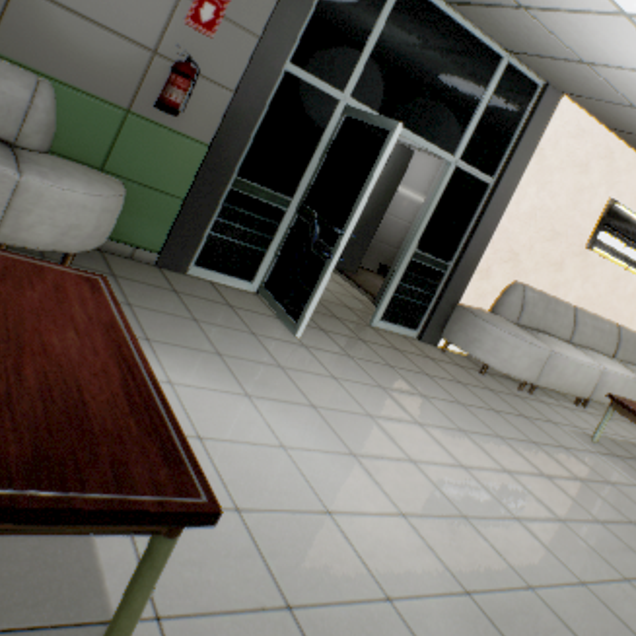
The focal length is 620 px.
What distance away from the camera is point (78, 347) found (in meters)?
2.24

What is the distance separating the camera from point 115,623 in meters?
1.87

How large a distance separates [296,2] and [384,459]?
11.9 feet

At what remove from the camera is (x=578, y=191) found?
7.57 metres

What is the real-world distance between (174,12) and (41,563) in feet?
12.7

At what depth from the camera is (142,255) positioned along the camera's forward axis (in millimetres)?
5303

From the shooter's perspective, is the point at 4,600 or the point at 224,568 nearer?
the point at 4,600

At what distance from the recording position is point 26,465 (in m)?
1.60

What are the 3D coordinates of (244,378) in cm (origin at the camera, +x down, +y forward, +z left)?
(34, 407, 45)

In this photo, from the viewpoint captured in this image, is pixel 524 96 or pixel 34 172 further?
pixel 524 96

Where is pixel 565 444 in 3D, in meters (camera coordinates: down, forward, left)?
(1.15, 6.06, -2.36)

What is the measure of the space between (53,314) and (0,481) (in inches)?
38.8

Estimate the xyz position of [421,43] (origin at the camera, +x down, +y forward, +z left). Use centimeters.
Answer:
(-268, 563, -101)

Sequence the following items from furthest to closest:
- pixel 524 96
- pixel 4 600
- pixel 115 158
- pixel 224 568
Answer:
pixel 524 96 > pixel 115 158 > pixel 224 568 > pixel 4 600

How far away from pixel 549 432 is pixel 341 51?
13.6ft

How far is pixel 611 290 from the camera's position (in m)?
8.85

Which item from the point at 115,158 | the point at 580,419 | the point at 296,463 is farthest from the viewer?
the point at 580,419

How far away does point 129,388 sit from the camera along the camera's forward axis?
7.05 feet

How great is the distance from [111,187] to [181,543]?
2.78m

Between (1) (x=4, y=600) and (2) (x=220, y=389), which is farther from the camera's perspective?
(2) (x=220, y=389)

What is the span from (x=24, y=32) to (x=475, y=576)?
14.2ft

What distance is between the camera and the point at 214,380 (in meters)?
3.85

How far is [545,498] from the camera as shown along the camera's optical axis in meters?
4.53
